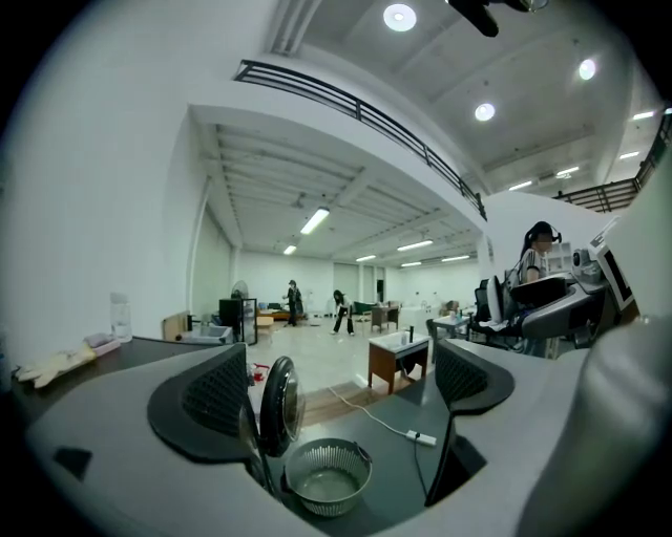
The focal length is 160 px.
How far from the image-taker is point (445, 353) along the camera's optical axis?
9.2cm

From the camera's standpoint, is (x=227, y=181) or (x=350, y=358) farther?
(x=350, y=358)

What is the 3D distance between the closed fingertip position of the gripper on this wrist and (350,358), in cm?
308.1

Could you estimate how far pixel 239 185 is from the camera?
2180 millimetres

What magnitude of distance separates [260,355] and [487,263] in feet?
17.540

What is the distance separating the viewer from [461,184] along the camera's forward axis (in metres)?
3.052

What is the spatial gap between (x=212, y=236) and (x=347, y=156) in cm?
301.2

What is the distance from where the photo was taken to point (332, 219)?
357.4 cm

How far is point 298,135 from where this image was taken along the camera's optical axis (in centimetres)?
119.5

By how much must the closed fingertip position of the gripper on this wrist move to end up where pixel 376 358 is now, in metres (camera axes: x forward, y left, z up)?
(1.373, -0.363, -0.878)

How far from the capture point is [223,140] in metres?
1.286

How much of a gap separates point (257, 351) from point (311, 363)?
3.970 feet

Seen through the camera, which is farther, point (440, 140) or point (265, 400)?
point (440, 140)

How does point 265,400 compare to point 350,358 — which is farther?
point 350,358

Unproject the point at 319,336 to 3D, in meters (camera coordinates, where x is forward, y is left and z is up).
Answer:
(4.154, 0.564, -1.891)

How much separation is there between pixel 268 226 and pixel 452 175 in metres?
4.588

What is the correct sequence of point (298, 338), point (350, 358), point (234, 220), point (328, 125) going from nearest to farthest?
point (328, 125), point (350, 358), point (234, 220), point (298, 338)

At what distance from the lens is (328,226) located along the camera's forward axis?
3.933 metres

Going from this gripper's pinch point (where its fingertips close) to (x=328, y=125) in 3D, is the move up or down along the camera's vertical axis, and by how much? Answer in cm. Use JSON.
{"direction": "up", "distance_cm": 140.1}

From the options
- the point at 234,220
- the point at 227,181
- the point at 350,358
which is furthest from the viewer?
the point at 234,220

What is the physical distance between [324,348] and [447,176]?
4.546m

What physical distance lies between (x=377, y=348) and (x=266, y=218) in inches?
137.74

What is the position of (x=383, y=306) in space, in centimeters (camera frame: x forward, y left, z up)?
(451.6, -128.0, -115.5)

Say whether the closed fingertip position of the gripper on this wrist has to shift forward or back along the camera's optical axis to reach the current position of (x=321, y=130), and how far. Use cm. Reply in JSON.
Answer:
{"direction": "forward", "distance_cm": 105.5}

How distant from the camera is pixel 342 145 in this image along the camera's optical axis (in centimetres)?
132.2

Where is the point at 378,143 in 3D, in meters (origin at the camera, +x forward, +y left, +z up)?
(1.490, -0.429, 1.401)

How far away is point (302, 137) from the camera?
1.226 meters
